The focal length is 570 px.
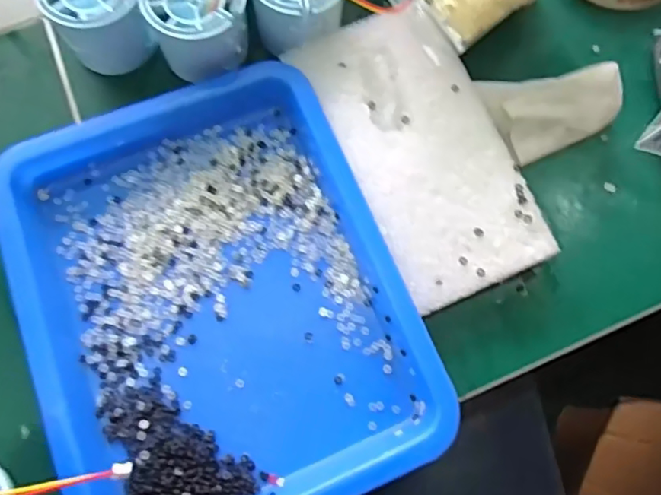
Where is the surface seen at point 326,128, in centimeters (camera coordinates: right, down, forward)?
(-0.3, -6.5, 30.3)

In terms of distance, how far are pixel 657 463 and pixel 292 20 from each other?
634mm

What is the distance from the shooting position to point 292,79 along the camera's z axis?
311mm

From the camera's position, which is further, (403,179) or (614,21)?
(614,21)

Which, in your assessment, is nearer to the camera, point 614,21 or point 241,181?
point 241,181

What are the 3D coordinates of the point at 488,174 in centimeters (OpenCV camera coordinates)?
(8.3, -3.9, 30.1)

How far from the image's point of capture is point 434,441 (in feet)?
0.883

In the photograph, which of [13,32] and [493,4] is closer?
[493,4]

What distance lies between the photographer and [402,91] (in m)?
0.312

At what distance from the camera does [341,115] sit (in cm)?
30.9

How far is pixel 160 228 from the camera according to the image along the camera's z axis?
0.307 metres

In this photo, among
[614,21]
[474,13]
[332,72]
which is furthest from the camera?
[614,21]

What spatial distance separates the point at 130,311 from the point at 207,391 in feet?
0.187

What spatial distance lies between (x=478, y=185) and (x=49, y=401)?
0.233 meters

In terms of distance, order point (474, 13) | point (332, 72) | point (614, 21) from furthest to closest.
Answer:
point (614, 21)
point (332, 72)
point (474, 13)

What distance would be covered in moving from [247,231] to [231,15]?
0.115 m

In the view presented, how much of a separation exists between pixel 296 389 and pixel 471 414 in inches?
9.81

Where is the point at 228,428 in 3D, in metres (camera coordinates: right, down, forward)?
(-0.050, 0.087, 0.286)

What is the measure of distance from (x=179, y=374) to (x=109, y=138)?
0.424 ft

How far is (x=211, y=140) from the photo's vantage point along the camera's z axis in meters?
0.321

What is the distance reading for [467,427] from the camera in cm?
48.5

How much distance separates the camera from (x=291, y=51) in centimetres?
32.0

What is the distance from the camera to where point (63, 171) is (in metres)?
0.306
